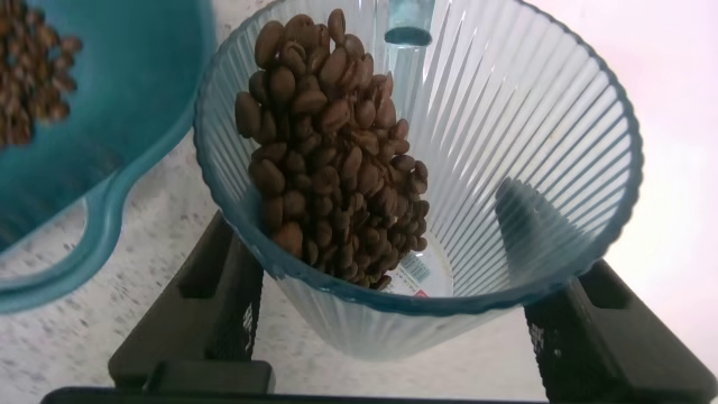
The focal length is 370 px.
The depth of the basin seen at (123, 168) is 12.4 cm.
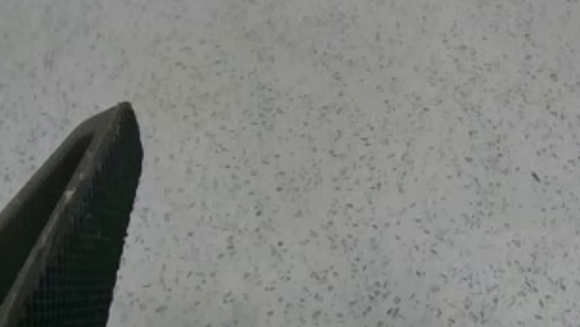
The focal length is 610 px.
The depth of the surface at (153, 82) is 40.4 cm.
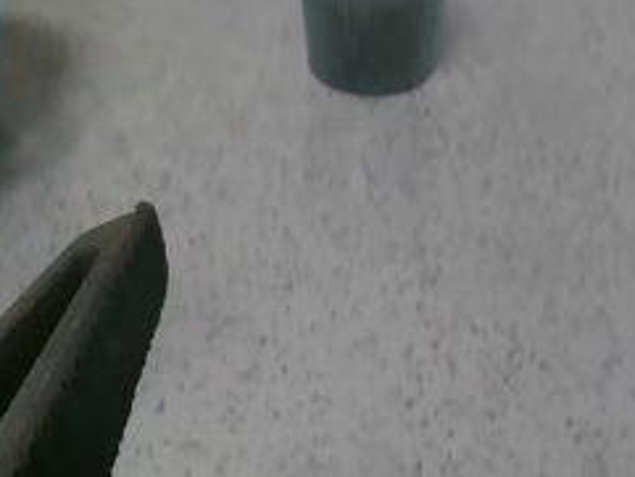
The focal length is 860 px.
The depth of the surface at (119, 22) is 51.6 cm.
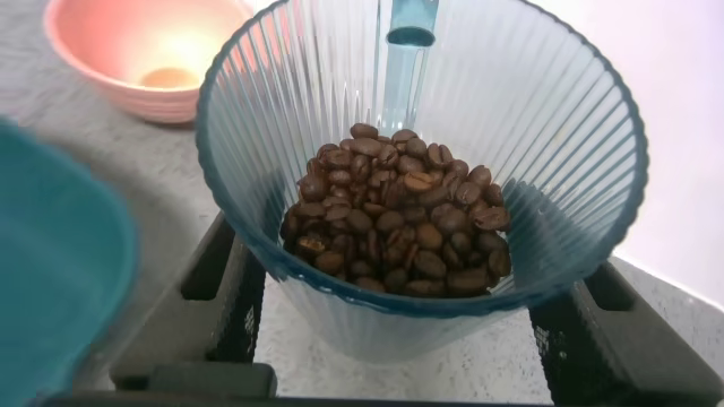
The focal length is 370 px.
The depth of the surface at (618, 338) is 7.3 cm.
